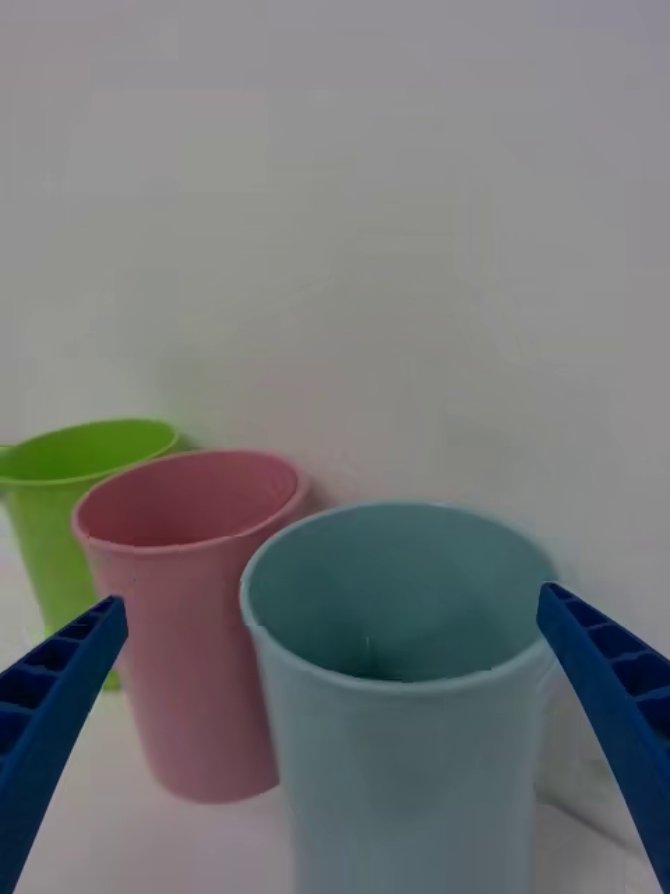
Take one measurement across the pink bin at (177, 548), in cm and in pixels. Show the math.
Real size ≈ 25.5 cm
Edges: (160, 780), (196, 452)
Apparent size = √((196 - 160)² + (780 - 452)²) = 330 px
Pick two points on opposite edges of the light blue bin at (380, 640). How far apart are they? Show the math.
Real size ≈ 12.4 cm
Edges: (267, 699), (538, 699)
Apparent size = 538 - 267 = 271 px
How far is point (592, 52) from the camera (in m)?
0.25
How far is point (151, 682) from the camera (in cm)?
37.1
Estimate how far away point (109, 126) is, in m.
0.48
